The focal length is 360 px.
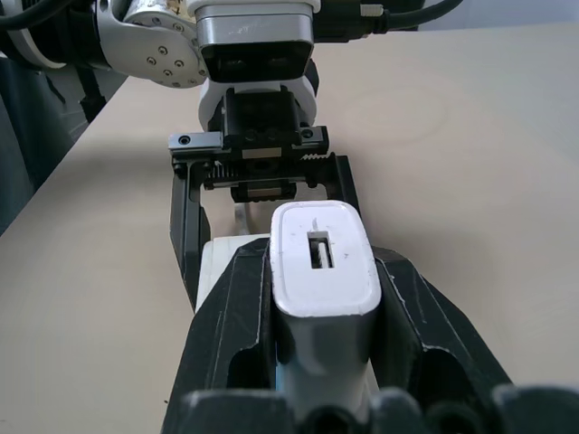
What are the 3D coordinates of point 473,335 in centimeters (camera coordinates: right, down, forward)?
(3.3, 2.1, 6.2)

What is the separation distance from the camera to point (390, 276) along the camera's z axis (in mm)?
76

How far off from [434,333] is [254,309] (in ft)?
0.104

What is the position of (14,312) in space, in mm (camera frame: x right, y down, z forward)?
(-127, 46, 165)

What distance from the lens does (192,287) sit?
0.456 feet

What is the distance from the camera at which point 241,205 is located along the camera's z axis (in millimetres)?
227

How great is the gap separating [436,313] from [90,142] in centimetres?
31.9

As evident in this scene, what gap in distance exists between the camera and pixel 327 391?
7.8cm

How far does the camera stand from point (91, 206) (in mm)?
230

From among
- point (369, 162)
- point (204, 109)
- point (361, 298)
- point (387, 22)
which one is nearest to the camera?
point (361, 298)

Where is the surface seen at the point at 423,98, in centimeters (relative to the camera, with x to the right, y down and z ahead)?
(13.9, -11.8, 36.2)

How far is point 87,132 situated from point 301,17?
270 mm

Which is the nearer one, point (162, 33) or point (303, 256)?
point (303, 256)

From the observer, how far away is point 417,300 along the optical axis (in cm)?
6.8

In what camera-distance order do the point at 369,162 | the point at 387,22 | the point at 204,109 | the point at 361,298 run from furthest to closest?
the point at 369,162 → the point at 204,109 → the point at 387,22 → the point at 361,298

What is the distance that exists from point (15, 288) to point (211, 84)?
141 mm

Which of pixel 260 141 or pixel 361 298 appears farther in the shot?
pixel 260 141

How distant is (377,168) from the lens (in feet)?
0.862

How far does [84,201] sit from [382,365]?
22.6cm

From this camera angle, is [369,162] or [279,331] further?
[369,162]

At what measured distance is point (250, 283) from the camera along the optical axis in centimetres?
7.3

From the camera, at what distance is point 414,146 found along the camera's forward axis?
28.8 cm

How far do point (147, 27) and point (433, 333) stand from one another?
0.222 m
